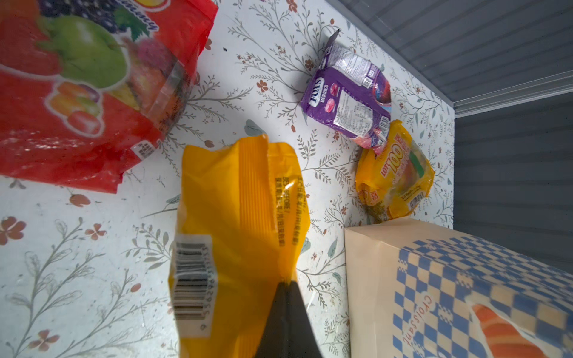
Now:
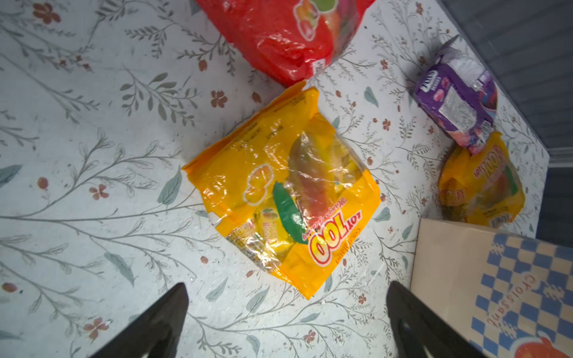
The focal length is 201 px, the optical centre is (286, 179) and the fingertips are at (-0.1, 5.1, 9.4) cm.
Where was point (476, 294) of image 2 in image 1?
[392, 312]
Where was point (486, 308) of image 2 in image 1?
[401, 327]
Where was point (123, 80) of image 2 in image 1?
out of view
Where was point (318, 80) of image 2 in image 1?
[174, 139]
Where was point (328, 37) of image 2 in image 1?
[135, 115]
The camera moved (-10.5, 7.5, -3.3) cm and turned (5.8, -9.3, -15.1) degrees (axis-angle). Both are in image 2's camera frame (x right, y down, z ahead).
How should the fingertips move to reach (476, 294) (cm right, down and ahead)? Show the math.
Match in image 1: (392, 312)
Lens distortion: small
Without the rotation = (392, 312) rotated by (-5.8, 9.3, 15.1) degrees = (399, 392)
Parallax in y = 392 - 294 = 98 px
Pixels from centre = 392 - 179 = 213 px
Depth = (focal length * move down - pixels from centre * move ahead) / parallax = (201 * 7.5 - 213 * (-3.3)) / 98 = (1507.5 - (-702.9)) / 98 = 2210.4 / 98 = 22.6 cm
Right of the camera ≈ 21.4 cm
Down from the camera ≈ 12.2 cm
From the fingertips = (right, down, depth) - fingertips = (21.4, 12.2, 22.6) - (-0.1, 5.1, 9.4) = (21.5, 7.1, 13.2) cm
Between the fingers? no
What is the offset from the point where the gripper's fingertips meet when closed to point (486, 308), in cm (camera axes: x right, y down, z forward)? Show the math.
Match in image 1: (401, 327)
Lens distortion: small
Without the rotation = (401, 327) rotated by (-5.8, 9.3, 15.1) degrees = (406, 416)
Parallax in y = 416 - 308 = 108 px
Pixels from centre = 416 - 179 = 237 px
Depth = (focal length * move down - pixels from centre * move ahead) / parallax = (201 * 7.5 - 237 * (-3.3)) / 108 = (1507.5 - (-782.1)) / 108 = 2289.6 / 108 = 21.2 cm
Right of the camera ≈ 21.2 cm
Down from the camera ≈ 12.8 cm
From the fingertips = (right, down, depth) - fingertips = (21.2, 12.8, 21.2) - (-0.1, 5.1, 9.4) = (21.3, 7.7, 11.8) cm
Between the fingers? no
